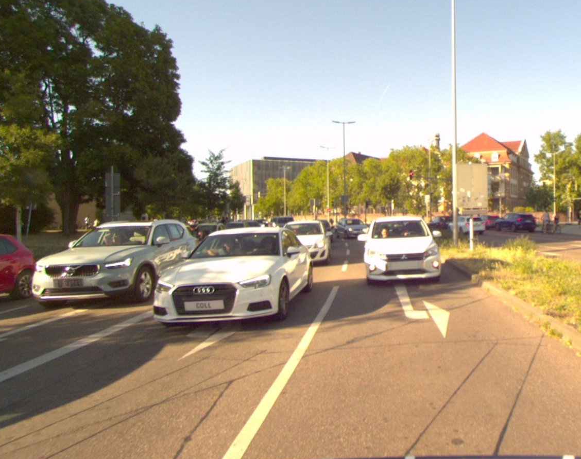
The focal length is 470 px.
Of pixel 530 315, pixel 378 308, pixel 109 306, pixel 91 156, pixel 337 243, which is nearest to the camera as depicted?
pixel 530 315

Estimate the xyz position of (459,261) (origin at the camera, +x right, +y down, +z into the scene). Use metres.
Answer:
(5.21, 0.98, 13.49)

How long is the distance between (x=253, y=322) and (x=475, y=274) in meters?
6.05

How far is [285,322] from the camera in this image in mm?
7487

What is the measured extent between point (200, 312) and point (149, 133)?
33586 millimetres

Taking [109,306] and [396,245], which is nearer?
[396,245]

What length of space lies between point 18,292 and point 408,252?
8.39 meters

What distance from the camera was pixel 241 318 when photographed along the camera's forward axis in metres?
6.61

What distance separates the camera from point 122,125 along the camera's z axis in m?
34.5

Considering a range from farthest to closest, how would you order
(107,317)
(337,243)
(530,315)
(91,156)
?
(91,156), (337,243), (107,317), (530,315)

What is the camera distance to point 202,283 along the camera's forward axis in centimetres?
691

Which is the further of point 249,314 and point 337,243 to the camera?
point 337,243

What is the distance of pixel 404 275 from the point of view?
9337 millimetres

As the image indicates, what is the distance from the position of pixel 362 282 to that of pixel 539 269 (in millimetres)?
4588

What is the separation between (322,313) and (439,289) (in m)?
2.94

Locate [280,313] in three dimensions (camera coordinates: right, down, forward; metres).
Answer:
(-0.04, 1.24, 7.18)

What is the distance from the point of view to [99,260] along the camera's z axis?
32.5 ft

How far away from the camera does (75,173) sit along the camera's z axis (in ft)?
120

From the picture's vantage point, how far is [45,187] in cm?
1750

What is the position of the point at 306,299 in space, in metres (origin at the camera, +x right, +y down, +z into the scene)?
(0.44, 1.41, 9.67)

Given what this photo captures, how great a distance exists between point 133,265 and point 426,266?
573cm

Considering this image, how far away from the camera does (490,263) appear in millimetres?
12605

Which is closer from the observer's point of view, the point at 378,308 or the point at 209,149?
the point at 378,308
